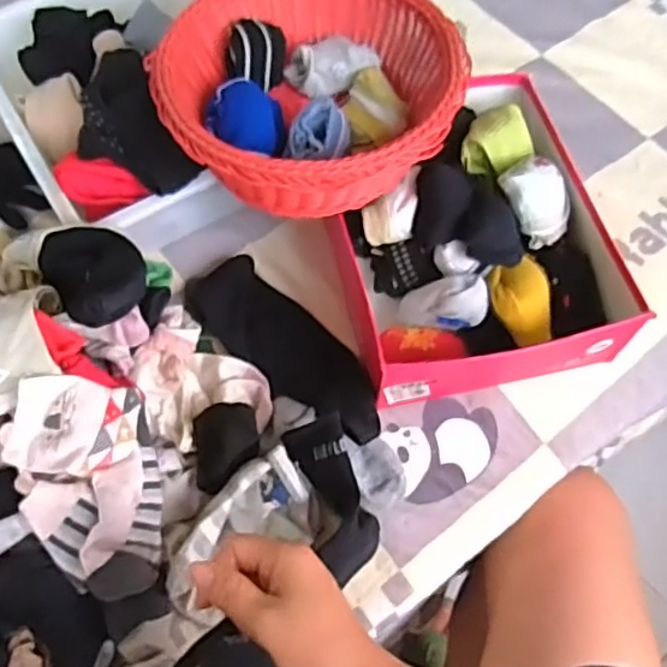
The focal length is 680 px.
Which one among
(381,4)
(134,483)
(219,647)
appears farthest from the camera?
(381,4)

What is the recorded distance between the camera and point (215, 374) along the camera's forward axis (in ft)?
2.134

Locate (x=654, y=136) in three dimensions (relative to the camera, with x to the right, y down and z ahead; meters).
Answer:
(0.384, -0.238, 0.830)

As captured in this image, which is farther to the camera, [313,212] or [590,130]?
[590,130]

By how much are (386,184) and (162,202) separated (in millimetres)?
216

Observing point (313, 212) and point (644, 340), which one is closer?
point (313, 212)

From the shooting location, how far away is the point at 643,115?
0.848 m

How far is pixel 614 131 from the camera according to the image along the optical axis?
32.82 inches

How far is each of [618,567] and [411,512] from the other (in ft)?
0.597

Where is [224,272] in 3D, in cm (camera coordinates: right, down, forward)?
(-11.7, -6.6, 71.9)

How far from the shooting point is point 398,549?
2.046 ft

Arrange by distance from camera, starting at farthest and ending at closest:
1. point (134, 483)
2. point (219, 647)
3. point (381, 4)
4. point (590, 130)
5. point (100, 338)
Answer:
point (590, 130) > point (381, 4) > point (100, 338) > point (134, 483) > point (219, 647)

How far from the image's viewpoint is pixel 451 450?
661 millimetres

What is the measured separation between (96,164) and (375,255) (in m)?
0.296

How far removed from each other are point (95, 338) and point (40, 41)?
1.217ft

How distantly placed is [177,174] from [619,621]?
1.806ft

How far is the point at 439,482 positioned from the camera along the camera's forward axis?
64.6 centimetres

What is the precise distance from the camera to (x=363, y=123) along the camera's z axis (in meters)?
0.652

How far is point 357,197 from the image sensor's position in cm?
62.9

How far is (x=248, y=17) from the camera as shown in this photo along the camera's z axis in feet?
2.230

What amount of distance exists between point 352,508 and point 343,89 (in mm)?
407

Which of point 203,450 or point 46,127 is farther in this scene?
point 46,127

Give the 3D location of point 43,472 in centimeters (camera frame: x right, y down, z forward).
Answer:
(-22.9, 11.0, 53.7)
